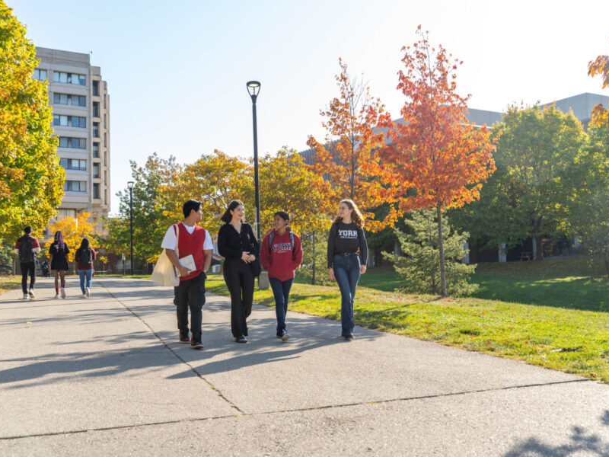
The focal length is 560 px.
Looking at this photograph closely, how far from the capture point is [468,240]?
44242 millimetres

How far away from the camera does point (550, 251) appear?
49.3m

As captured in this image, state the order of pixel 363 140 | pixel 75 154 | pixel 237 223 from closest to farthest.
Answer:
1. pixel 237 223
2. pixel 363 140
3. pixel 75 154

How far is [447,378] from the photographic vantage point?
5196 millimetres

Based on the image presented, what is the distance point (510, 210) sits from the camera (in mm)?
39556

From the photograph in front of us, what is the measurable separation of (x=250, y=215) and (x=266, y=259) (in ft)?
55.2

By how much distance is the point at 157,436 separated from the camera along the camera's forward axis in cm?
361

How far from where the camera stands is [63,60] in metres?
69.4

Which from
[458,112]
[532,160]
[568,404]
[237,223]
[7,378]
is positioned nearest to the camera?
[568,404]

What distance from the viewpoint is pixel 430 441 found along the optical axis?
3.49m

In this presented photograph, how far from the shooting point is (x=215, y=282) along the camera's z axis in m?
22.9

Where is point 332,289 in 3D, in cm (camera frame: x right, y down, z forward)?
(90, 197, 1810)

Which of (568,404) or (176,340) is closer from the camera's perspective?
(568,404)

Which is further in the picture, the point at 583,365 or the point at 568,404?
the point at 583,365

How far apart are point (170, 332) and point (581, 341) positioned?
5708mm

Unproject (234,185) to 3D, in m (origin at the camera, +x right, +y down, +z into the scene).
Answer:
(-3.02, -1.86, 24.21)

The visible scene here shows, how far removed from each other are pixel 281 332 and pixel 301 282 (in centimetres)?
2532

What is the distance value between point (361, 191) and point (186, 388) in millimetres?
14628

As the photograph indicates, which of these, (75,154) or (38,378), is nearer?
(38,378)

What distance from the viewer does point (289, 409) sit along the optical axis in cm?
420

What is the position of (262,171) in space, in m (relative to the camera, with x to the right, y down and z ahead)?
(-1.66, -2.23, 21.92)

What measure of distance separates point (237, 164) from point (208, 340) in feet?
57.4

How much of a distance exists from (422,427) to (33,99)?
16.4 m
